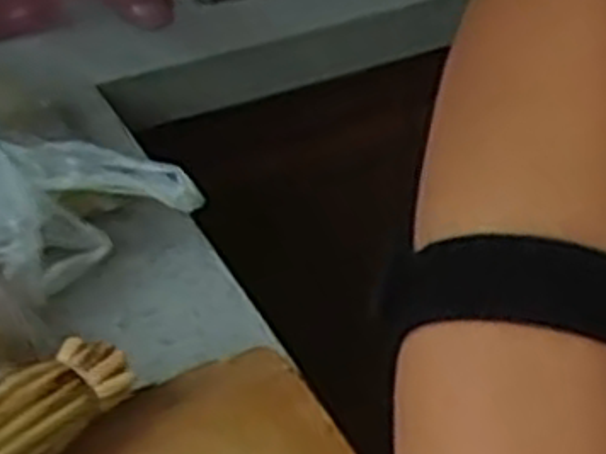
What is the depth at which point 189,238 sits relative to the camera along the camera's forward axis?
724 millimetres

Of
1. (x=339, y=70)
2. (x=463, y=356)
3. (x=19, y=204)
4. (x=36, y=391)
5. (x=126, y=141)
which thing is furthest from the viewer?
(x=339, y=70)

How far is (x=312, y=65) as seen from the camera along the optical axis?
3.146ft

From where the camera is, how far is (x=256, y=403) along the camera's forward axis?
0.586 metres

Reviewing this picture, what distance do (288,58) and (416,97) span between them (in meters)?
0.133

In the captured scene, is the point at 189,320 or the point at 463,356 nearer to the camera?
the point at 463,356

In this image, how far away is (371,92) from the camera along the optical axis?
995 millimetres

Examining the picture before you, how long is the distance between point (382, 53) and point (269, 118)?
109 mm

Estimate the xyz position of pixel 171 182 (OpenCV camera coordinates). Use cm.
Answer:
(-7.6, -2.6, 67.1)

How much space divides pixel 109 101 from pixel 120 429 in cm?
37.9

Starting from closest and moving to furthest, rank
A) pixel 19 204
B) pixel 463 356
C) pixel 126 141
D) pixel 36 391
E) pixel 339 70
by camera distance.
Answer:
pixel 463 356 → pixel 36 391 → pixel 19 204 → pixel 126 141 → pixel 339 70

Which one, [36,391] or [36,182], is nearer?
[36,391]

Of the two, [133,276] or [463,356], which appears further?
[133,276]

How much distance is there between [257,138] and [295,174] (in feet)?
0.181

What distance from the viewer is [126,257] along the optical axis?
2.350 ft

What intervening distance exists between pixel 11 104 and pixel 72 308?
6.86 inches

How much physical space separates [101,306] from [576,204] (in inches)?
18.06

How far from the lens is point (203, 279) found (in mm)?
701

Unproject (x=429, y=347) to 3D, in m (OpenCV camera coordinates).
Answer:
(0.028, 0.027, 0.259)

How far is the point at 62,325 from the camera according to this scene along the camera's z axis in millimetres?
644

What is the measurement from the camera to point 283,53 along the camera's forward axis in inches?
37.11

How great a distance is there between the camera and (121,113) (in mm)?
907

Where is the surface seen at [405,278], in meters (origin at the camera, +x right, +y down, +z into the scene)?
(0.024, 0.012, 0.273)
